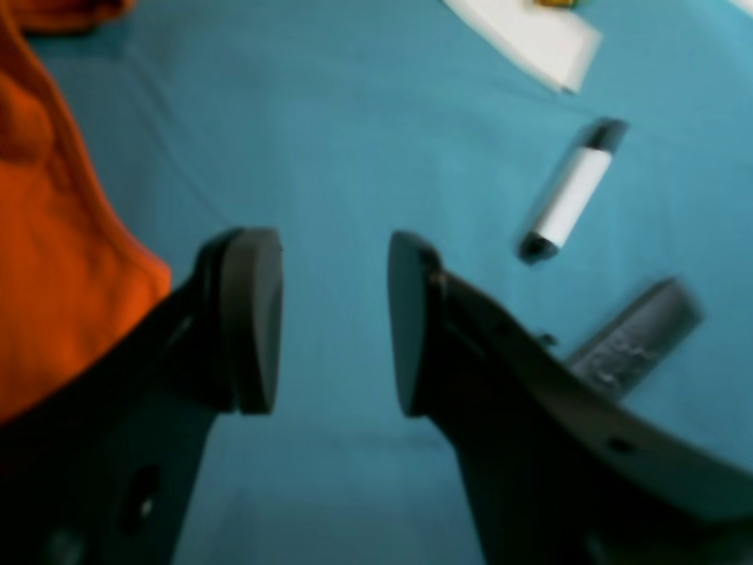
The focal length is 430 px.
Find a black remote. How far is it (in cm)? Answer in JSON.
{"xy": [621, 354], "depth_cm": 29.6}
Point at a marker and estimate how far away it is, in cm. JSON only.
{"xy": [544, 242], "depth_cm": 29.4}
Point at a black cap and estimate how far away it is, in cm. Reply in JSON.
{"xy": [610, 128], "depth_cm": 34.7}
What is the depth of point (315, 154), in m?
0.260
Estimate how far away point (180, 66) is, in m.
0.242
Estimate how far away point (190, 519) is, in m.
0.198
